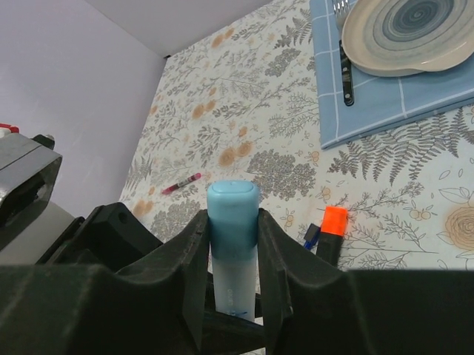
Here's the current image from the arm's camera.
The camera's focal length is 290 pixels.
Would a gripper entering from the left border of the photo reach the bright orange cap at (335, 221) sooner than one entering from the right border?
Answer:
No.
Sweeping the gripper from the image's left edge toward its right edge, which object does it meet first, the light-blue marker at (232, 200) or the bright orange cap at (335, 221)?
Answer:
The light-blue marker.
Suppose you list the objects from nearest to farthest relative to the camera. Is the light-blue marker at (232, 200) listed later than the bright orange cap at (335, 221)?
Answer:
No.
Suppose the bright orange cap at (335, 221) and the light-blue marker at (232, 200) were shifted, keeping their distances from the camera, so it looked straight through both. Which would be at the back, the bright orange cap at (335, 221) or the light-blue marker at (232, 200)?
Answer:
The bright orange cap.
